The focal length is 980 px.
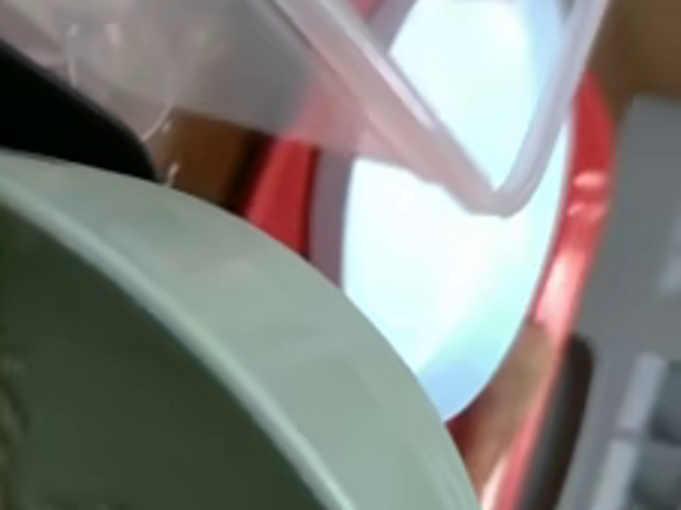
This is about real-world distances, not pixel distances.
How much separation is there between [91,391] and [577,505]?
0.444 m

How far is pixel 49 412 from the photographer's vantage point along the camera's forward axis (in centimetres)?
12.4

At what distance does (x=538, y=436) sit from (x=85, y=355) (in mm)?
453

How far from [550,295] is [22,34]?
32.3 cm

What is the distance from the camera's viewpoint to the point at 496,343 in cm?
42.0

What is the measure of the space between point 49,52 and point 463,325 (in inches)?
9.42

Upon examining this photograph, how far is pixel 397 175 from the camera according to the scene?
13.63 inches

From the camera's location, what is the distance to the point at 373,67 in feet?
0.464

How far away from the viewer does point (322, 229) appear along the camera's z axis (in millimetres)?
288

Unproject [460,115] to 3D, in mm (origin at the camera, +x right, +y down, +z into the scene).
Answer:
(24, -28, 192)

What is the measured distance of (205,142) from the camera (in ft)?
0.881

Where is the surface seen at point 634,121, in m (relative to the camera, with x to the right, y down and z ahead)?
(0.177, -0.081, 0.570)

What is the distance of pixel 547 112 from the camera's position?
190 millimetres

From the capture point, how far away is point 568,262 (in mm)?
503

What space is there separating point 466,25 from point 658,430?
373 mm

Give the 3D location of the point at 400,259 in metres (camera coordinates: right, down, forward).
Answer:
(0.023, 0.002, 0.364)

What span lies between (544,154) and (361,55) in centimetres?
6.3

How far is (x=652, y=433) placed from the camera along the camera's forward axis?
1.697 feet
